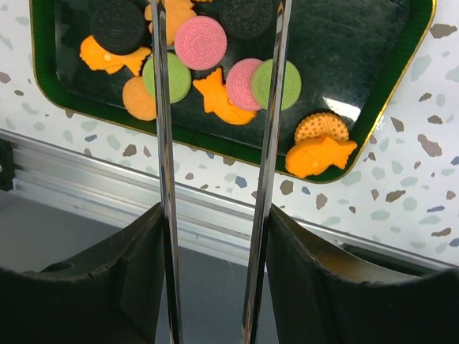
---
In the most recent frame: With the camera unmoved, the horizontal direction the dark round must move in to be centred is right.
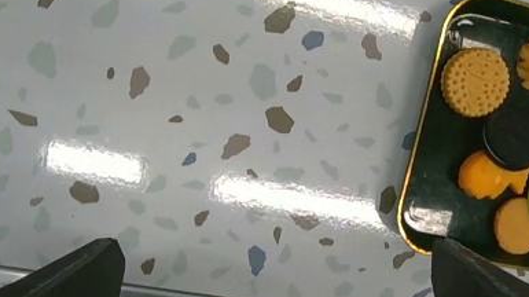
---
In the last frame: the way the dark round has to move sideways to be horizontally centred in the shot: left.
